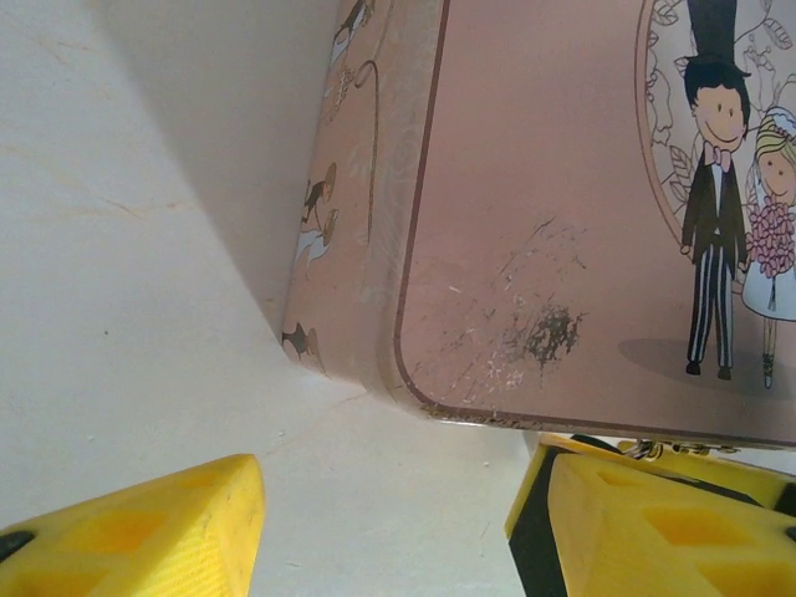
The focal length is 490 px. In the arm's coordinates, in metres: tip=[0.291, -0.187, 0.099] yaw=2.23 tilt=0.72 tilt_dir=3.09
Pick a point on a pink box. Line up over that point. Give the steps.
Pink box: pixel (535, 210)
Where the gripper would land: (281, 417)
Error right in the picture ~ 0.033 m
Error up in the picture ~ 0.055 m
Picture right, in the arm's axes = (cos(yaw), sin(yaw)) = (cos(2.23), sin(2.23)) = (-0.612, 0.790)
Picture up, in the arm's axes = (-sin(yaw), cos(yaw)) = (-0.790, -0.612)
Move = error right * picture right + error up * picture up = 0.033 * (-0.612, 0.790) + 0.055 * (-0.790, -0.612) = (-0.064, -0.008) m
New position = tip + move = (0.291, -0.187) + (-0.064, -0.008) = (0.227, -0.195) m
Distance to move = sqrt((-0.064)**2 + (-0.008)**2) = 0.064 m
Lined up before the move (within 0.02 m)? 0.064 >= 0.02, so no
